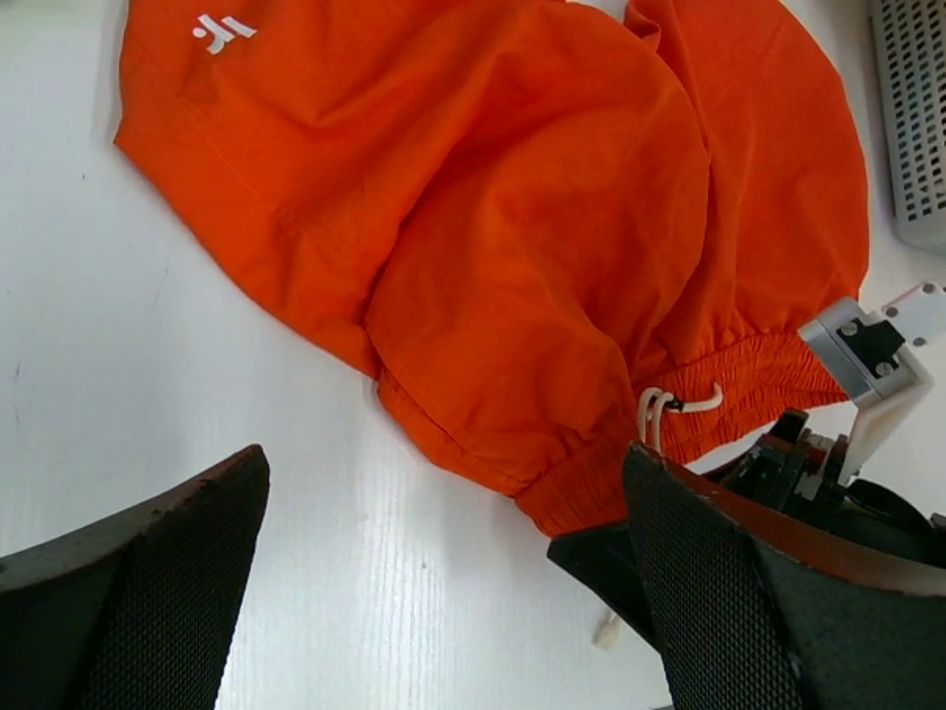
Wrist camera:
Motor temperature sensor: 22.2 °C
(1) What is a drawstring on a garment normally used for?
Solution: It is used to tighten or loosen an opening such as a waistband or hood.
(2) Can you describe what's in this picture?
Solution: A bright orange-red garment with a small white logo lies on a white surface, with dark gripper fingers in the foreground and part of another black and silver device at the right.
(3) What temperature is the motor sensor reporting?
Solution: 22.2 °C
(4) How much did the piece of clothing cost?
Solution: Can't tell from the photo.
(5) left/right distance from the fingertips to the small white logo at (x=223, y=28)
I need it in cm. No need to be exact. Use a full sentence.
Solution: For the fingers to line up with the small white logo at (x=223, y=28), the hand should shift 11 centimeters left.
